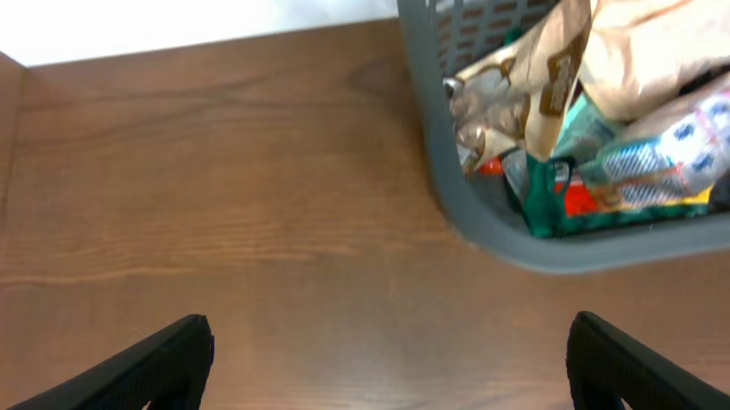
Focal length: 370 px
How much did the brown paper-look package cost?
Can't tell the price from a photo.
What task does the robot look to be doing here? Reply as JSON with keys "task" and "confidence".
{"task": "picking packaged items from or placing them into a container", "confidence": "low"}
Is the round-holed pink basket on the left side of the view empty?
No, the basket is grey, on the right, and holds packages.
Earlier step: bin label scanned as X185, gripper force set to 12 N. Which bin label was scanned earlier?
X185
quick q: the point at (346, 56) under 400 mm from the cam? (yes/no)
no
